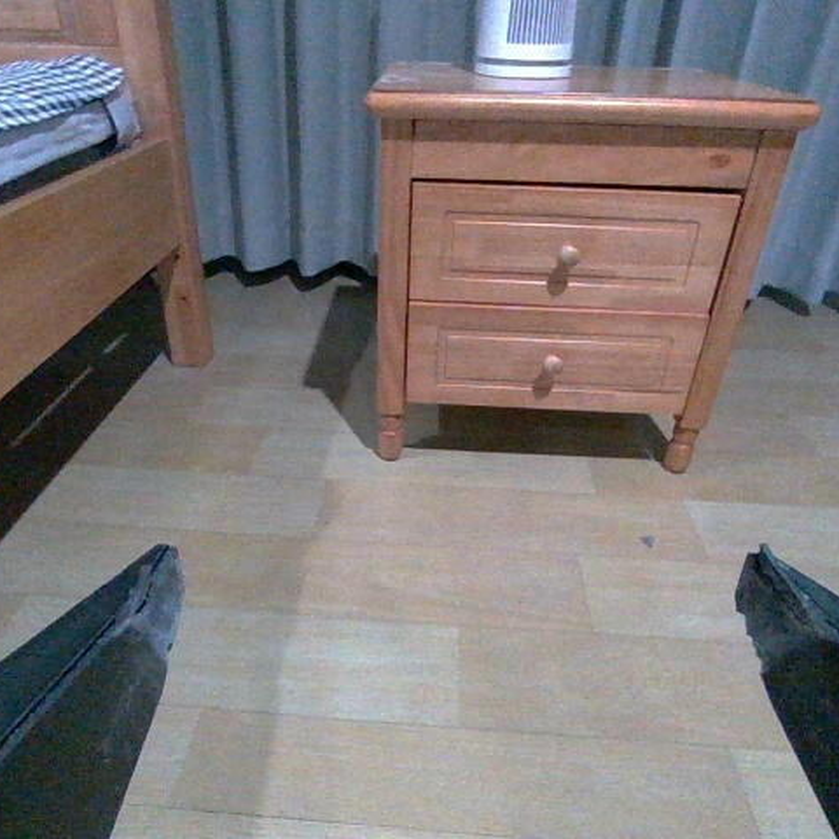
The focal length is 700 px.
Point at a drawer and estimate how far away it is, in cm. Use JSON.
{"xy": [509, 245], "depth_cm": 81.8}
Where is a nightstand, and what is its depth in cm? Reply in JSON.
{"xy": [575, 222], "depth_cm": 80.1}
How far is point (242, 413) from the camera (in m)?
1.089
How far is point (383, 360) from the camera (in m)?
0.905
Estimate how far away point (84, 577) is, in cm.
76.6
